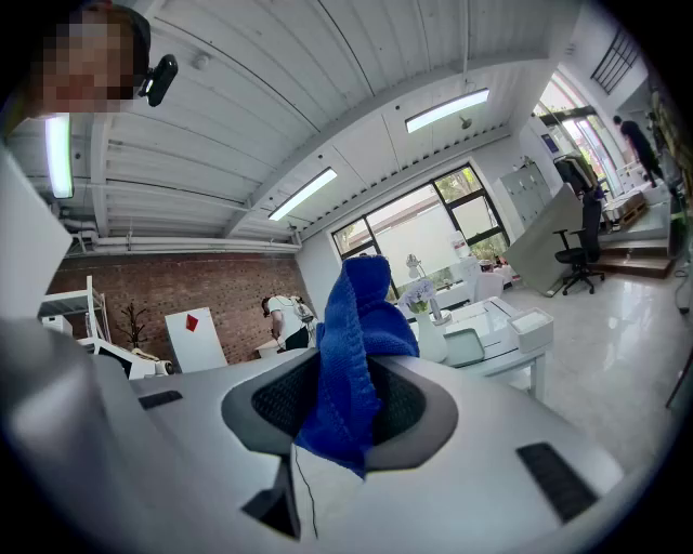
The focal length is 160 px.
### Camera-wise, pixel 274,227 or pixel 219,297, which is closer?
pixel 219,297

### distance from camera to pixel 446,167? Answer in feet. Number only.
8.4

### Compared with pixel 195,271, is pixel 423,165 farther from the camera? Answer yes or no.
yes

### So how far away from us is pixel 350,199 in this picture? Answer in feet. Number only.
11.0

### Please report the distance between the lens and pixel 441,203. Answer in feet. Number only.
9.6

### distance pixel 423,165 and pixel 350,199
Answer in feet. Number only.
5.4

